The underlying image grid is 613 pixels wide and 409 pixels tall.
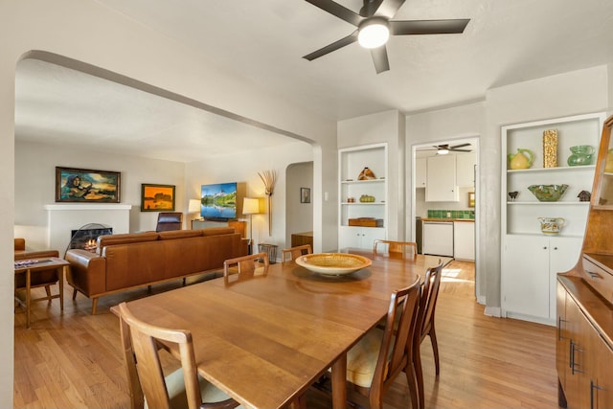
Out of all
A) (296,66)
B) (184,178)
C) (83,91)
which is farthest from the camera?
(184,178)

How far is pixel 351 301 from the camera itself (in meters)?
1.34

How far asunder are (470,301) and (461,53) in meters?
2.82

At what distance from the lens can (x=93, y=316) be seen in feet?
9.80

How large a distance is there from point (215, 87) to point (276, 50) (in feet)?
2.09

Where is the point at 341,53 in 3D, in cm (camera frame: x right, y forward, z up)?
(30, 234, 128)

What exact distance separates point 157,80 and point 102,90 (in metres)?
1.67

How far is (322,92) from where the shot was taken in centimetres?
315

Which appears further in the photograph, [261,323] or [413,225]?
[413,225]

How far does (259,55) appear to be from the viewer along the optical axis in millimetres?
2377

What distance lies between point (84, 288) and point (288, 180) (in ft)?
13.3

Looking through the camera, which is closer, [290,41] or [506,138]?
[290,41]

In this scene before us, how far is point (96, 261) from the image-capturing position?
3039 millimetres

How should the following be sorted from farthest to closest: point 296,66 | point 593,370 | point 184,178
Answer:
point 184,178 → point 296,66 → point 593,370

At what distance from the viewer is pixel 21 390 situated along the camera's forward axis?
1825 millimetres

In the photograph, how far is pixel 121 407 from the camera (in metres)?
1.69

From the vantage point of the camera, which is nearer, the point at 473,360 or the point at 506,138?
the point at 473,360

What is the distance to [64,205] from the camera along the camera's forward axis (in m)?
5.77

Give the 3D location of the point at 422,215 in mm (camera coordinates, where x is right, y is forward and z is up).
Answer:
(2819, 6707, -255)

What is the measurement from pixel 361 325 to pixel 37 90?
13.8ft

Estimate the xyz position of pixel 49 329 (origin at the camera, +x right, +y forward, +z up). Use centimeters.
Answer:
(-248, 267, -121)

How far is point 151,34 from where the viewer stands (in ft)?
6.63

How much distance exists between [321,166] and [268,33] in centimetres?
214
